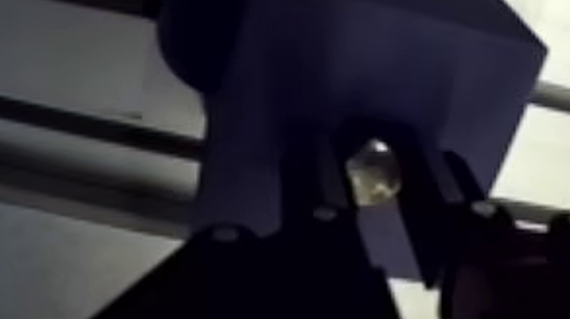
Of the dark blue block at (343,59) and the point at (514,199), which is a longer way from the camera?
Of the dark blue block at (343,59) and the point at (514,199), the one with the larger depth is the point at (514,199).
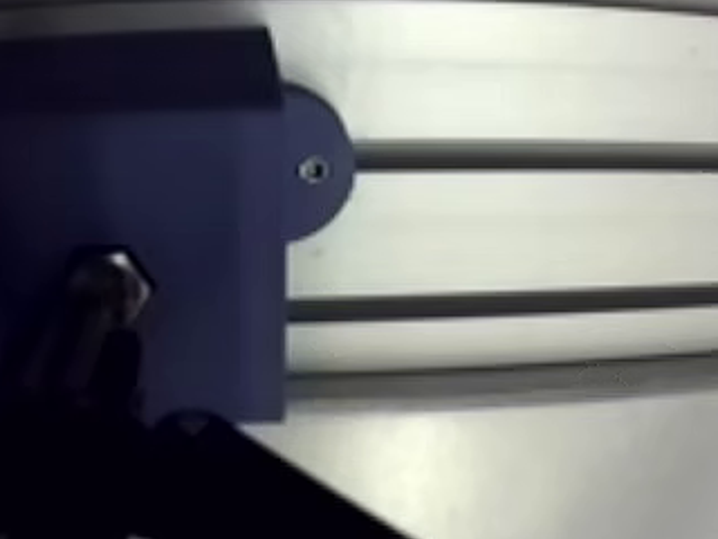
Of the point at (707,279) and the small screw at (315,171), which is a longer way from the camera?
Of the point at (707,279) and the small screw at (315,171), the one with the larger depth is the point at (707,279).
